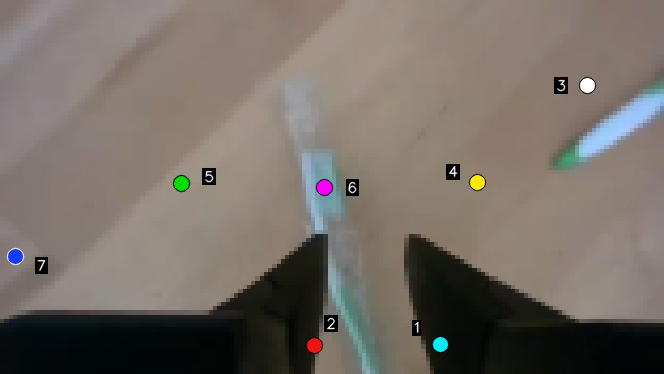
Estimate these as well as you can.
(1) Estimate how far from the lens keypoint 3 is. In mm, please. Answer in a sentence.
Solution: It's 184 millimetres away.
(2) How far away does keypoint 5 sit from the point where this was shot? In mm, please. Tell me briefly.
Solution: 161 millimetres, roughly.
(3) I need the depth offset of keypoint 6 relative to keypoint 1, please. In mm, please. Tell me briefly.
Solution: About 87 millimetres further away.
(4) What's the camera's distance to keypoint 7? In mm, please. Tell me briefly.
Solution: About 152 millimetres from the camera.
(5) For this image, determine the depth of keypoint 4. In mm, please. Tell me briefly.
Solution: 178 millimetres, roughly.
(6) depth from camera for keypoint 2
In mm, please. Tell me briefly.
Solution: Depth: 86 millimetres.
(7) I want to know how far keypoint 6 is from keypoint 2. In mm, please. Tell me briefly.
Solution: approx 91 millimetres
